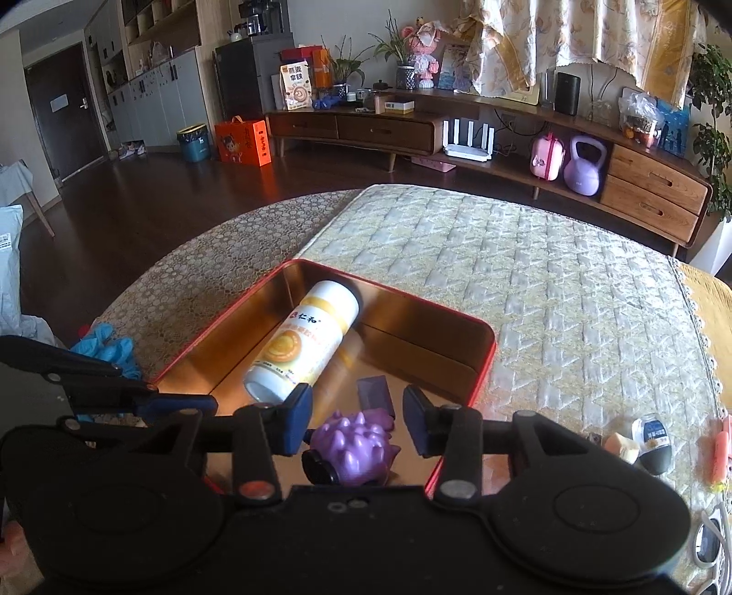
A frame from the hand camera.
Q1. Can you measure the spot at pixel column 566, row 132 to the spot at pixel column 535, row 76 in centimeters? Digits only.
A1. 31.0

Q2. Is the spot at pixel column 634, row 289 in front of the spot at pixel column 564, row 166, as seen from the camera? (Y/N)
A2. Y

Q3. Which is farther out, the spot at pixel column 619, row 381 or the spot at pixel column 566, row 132?
A3. spot at pixel column 566, row 132

Q4. Which one is farther, camera-wise: the spot at pixel column 256, row 121 or the spot at pixel column 535, row 76?
A4. spot at pixel column 256, row 121

